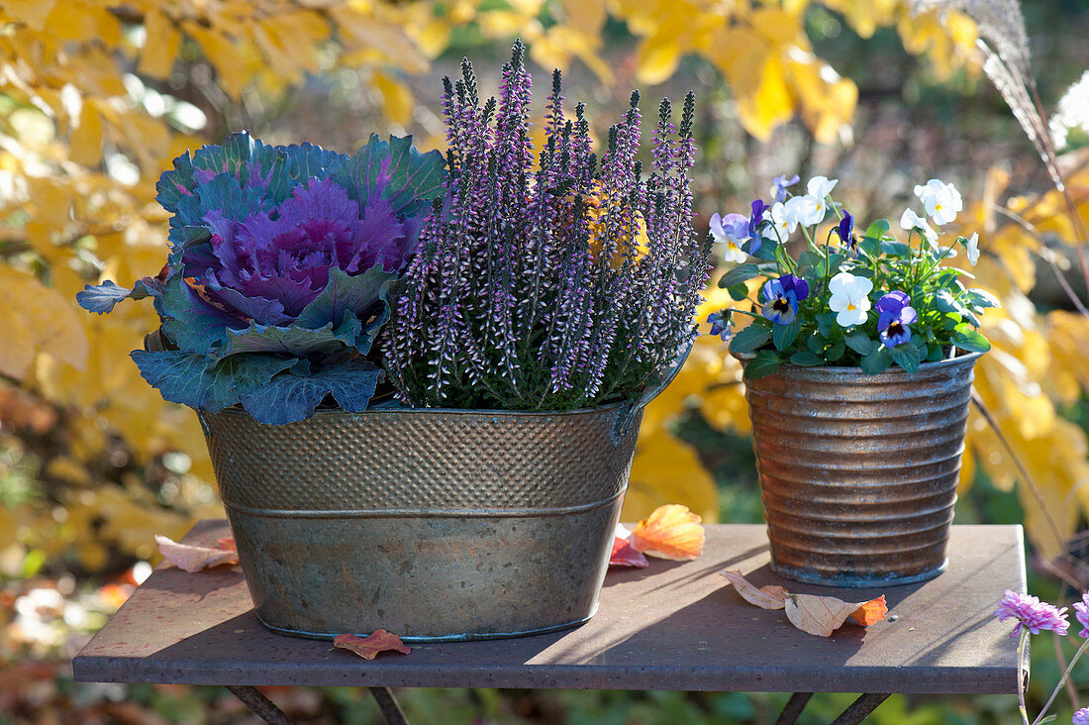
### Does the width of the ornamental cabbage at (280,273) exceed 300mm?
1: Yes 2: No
2

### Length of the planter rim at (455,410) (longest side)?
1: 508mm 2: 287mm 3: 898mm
2

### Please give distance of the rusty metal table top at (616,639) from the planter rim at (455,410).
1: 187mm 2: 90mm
1

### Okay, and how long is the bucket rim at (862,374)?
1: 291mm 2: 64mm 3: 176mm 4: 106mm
3

